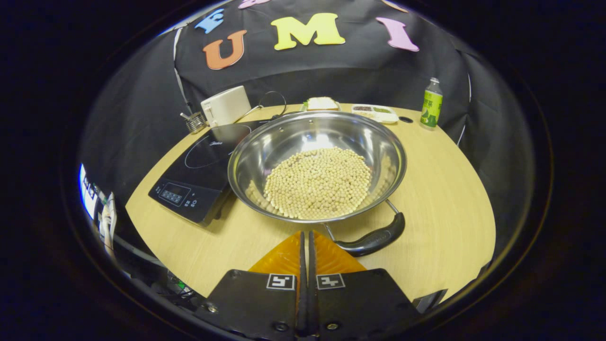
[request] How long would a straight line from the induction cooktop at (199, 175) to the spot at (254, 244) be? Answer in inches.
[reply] Measured in 3D, the distance from the induction cooktop at (199, 175) to the spot at (254, 244) is 7.2 inches.
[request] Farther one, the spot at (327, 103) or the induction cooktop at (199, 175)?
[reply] Ranking the spot at (327, 103) and the induction cooktop at (199, 175) by depth, the farther comes out as the spot at (327, 103).
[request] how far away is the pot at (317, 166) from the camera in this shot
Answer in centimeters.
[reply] From the lens, the pot at (317, 166) is about 27.7 centimeters away.
